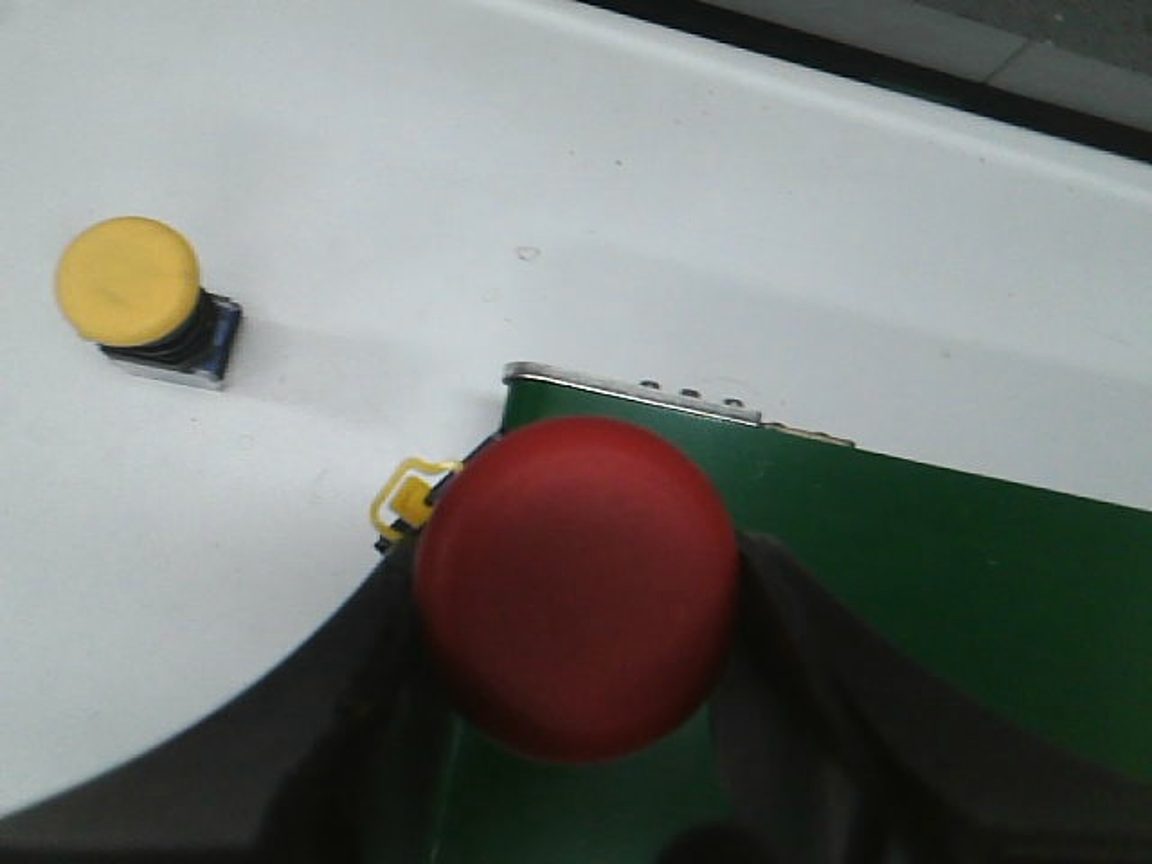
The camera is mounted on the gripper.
Query: If someone said the yellow button located at (x=130, y=270) is farther from the camera than the red button located at (x=578, y=562), would they be right or wrong?
Result: right
Query: Which side of the yellow button located at (x=130, y=270), left or right, should a spoon go if it must sit between the yellow button located at (x=130, y=270) and the red button located at (x=578, y=562) in the picture?
Result: right
Query: If a wiper moved rightward across the whole photo, which would it pass later, the yellow button located at (x=130, y=270) or the red button located at (x=578, y=562)?
Result: the red button
Query: With fake shallow focus locked on the nearest part of the scene, which of the yellow button located at (x=130, y=270) or the red button located at (x=578, y=562) would look crisper?
Result: the red button
